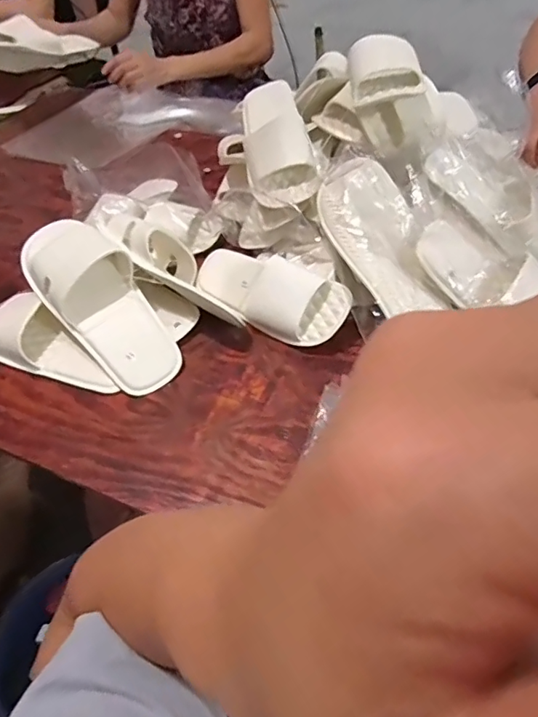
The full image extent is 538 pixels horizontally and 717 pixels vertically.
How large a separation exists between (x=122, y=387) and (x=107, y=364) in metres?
0.037

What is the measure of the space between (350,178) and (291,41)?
90.68 inches

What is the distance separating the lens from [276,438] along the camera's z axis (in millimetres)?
570

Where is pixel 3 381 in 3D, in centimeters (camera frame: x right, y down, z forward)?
(-35.1, 3.0, 65.5)

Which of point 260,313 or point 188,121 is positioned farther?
point 188,121

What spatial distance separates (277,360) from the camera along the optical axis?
655 millimetres

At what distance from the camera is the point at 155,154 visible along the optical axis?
3.161 ft

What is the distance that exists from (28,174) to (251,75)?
0.617 meters

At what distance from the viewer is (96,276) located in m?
0.655

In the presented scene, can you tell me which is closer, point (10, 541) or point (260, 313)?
point (260, 313)

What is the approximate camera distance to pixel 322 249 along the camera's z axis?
0.695m

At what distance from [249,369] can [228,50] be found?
915 mm

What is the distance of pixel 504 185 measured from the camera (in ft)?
2.299

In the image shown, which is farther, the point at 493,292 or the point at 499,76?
the point at 499,76

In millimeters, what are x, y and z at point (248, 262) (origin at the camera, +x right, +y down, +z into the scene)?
(-30, -139, 714)

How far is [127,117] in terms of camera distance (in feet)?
3.705

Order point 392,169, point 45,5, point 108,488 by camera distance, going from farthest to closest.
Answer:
point 45,5 > point 392,169 > point 108,488

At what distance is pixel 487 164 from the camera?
0.698 meters

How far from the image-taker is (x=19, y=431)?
598 mm

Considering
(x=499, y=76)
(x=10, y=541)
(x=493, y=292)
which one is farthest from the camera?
(x=499, y=76)

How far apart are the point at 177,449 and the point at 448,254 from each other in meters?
0.407

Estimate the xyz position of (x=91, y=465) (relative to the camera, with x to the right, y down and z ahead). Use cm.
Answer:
(-20.2, 12.2, 56.4)

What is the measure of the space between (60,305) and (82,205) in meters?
0.289
